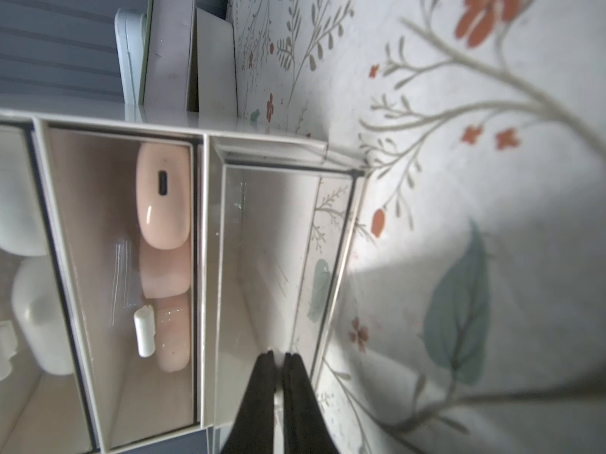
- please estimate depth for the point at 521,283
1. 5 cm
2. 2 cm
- 1. 5 cm
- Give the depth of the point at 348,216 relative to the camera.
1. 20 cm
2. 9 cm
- 2. 9 cm
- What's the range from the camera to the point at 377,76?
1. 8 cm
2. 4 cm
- 1. 8 cm
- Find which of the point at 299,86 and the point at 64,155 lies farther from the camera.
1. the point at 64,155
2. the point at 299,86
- 2. the point at 299,86
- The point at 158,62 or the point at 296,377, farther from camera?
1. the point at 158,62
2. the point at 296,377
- 1. the point at 158,62
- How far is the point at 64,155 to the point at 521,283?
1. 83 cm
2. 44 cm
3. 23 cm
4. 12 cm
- 4. 12 cm
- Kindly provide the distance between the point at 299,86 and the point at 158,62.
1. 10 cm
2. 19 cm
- 2. 19 cm
